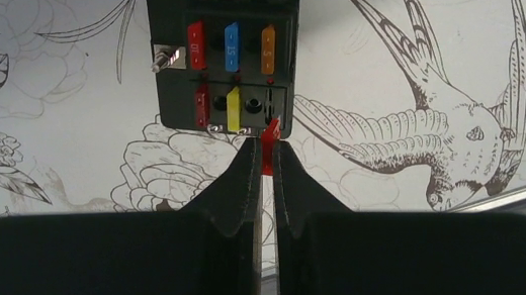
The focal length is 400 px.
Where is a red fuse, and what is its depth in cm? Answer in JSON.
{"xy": [195, 29], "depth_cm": 16.2}
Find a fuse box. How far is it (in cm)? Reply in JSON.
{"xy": [223, 21], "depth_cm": 16.5}
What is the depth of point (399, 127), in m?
0.203
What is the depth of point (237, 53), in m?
0.163
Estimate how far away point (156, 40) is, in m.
0.192
